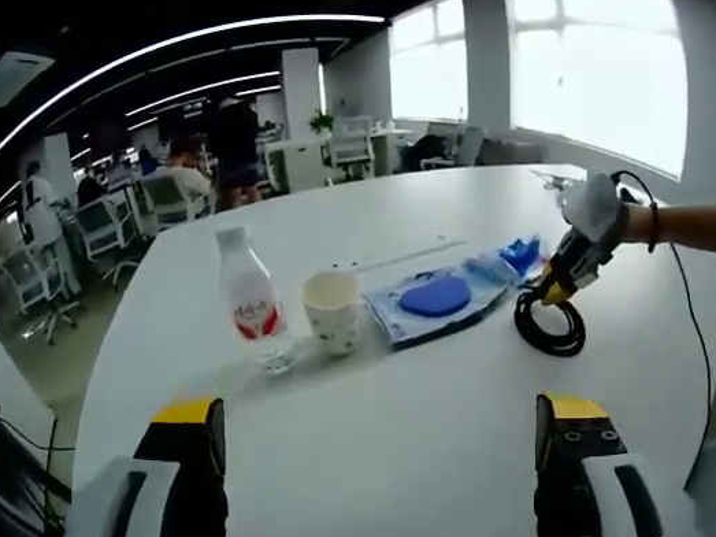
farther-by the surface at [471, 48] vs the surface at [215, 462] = 89.5 inches
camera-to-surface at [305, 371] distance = 12.4 inches
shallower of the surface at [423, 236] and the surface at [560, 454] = the surface at [560, 454]
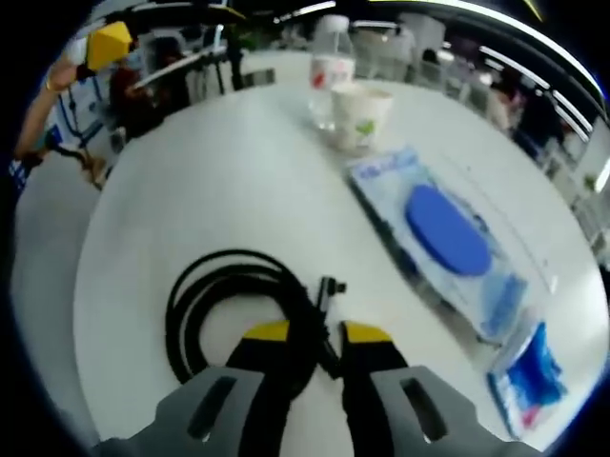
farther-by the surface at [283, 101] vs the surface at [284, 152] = 5.0 inches
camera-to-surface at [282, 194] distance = 7.4 inches
